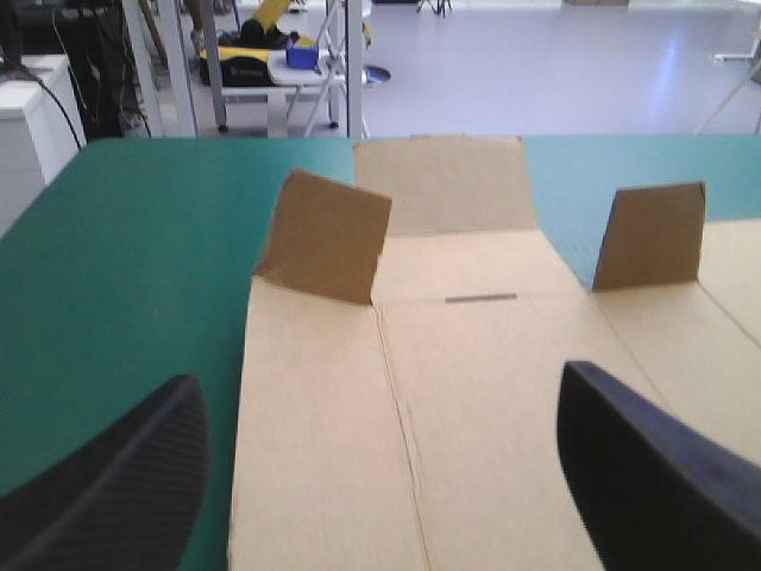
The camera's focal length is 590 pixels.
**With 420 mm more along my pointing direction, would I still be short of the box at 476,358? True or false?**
false

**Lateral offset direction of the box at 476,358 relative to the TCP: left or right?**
right

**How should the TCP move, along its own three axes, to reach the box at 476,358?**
right by 73 mm, down by 146 mm, forward by 267 mm

